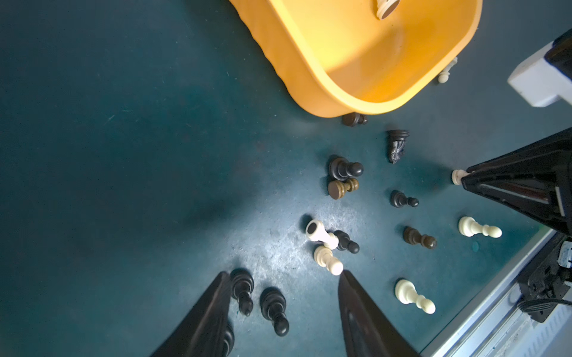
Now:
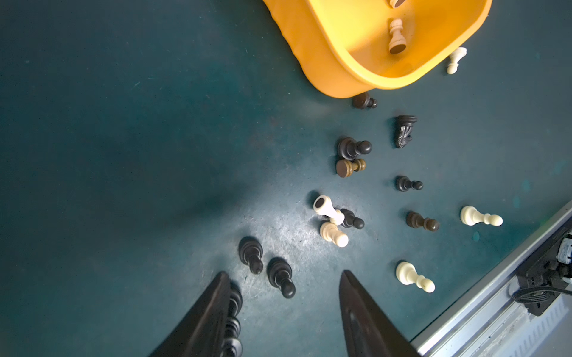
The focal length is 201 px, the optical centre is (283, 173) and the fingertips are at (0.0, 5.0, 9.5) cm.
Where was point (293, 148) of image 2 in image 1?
[282, 172]
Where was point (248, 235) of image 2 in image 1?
[238, 267]
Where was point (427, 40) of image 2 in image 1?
[416, 54]
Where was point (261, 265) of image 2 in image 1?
[251, 304]
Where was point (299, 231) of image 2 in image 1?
[292, 257]
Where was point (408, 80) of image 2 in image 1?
[395, 104]
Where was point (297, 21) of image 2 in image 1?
[278, 46]
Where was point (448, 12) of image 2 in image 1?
[436, 23]
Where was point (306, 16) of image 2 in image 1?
[286, 41]
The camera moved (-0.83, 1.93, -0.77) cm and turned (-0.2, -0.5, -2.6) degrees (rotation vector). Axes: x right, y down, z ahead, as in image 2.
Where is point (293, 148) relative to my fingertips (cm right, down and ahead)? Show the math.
Same point in image 1: (282, 172)
Lens distortion: small
Corrected for the turn = (282, 172) rotated by (0.2, 0.5, 2.6) degrees = (284, 171)
Parallax in y = 171 - 148 = 23 px
Pixels from centre = 171 - 173 = -2 px
Depth = (focal length · move down - pixels from centre · move ahead) / parallax = (201 · 1.93 - (-2) · (-0.77)) / 23 = (387.93 - 1.54) / 23 = 386.39 / 23 = 16.8 cm
Right of the camera = (x - centre x) · depth / focal length = (293 - 283) · 16.8 / 201 = 0.8 cm
Down from the camera = (y - centre y) · depth / focal length = (148 - 173) · 16.8 / 201 = -2.1 cm
Offset = (right, down, depth) - fingertips = (0.8, -2.1, 16.8) - (0.0, 5.0, 9.5) = (0.8, -7.1, 7.3) cm
Between the fingers? no
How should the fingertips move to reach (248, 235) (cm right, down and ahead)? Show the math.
Same point in image 1: (238, 267)
Lens distortion: small
Corrected for the turn = (238, 267) rotated by (0.2, 0.5, 2.6) degrees = (236, 264)
Parallax in y = 264 - 235 = 29 px
Pixels from centre = 264 - 173 = 91 px
Depth = (focal length · move down - pixels from centre · move ahead) / parallax = (201 · 1.93 - 91 · (-0.77)) / 29 = (387.93 - (-70.07)) / 29 = 458 / 29 = 15.8 cm
Right of the camera ≈ -2.7 cm
Down from the camera ≈ 4.6 cm
Offset = (right, down, depth) - fingertips = (-2.7, 4.6, 15.8) - (0.0, 5.0, 9.5) = (-2.7, -0.4, 6.3) cm
Between the fingers? no
